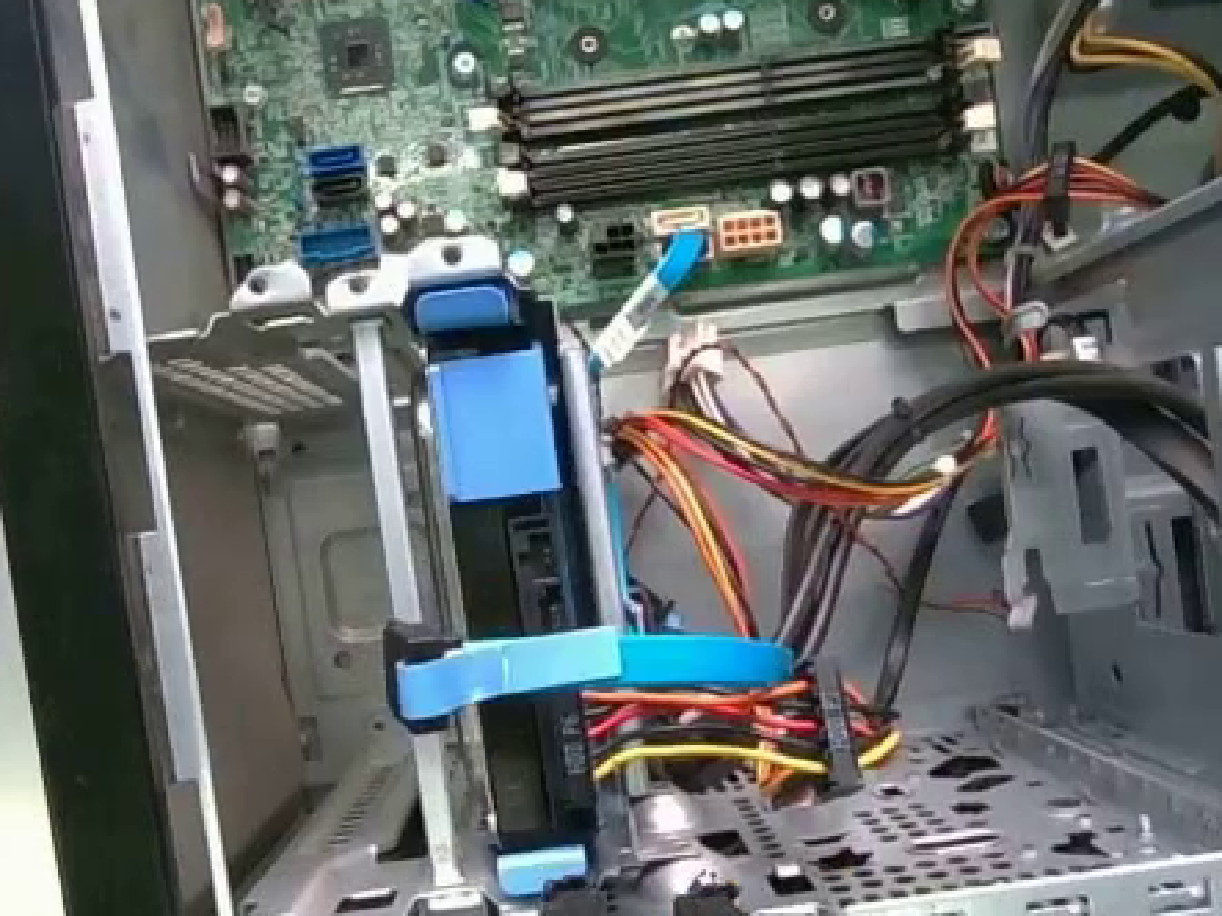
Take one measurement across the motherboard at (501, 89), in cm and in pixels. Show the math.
Real size ≈ 24.4 cm
Edge pixels: (205, 89), (988, 89)
Size in pixels = 988 - 205 = 783 px
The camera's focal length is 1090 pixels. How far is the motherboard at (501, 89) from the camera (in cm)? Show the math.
Distance from the camera = focal length · real size / size in pixels = 1090 · 24.4 / 783 = 34.0 cm
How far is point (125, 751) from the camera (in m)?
0.19
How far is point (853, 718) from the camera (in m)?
0.20
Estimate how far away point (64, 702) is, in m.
0.19
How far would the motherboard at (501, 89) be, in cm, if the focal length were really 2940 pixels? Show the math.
Distance from the camera = focal length · real size / size in pixels = 2940 · 24.4 / 783 = 91.6 cm
